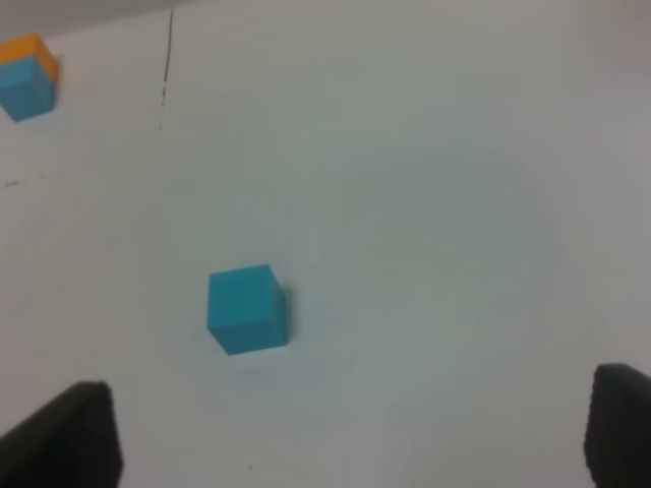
Q: How long is a straight line from the fingertips to the cyan cube? Tell me briefly.
A: The cyan cube is 10.8 inches away.
